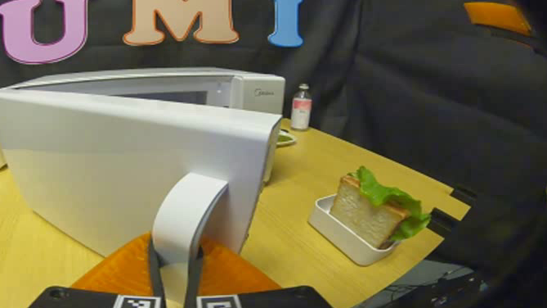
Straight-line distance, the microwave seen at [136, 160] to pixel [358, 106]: 102.5 cm.
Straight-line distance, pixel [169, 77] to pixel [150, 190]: 21.8 cm.
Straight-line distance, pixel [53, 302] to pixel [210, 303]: 5.4 cm.
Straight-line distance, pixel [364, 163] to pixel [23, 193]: 71.8 cm.
